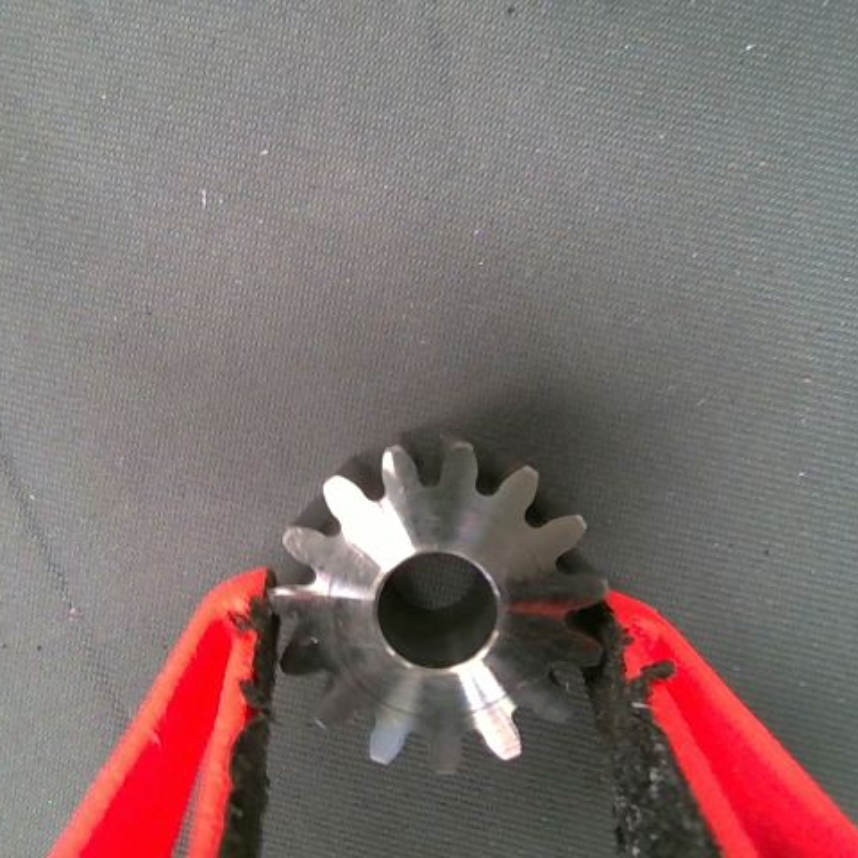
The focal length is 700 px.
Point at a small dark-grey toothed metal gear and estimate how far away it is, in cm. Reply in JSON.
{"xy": [438, 671], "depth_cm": 8.6}
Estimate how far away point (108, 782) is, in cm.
6.2
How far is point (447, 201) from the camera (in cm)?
10.6
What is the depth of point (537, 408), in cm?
10.7
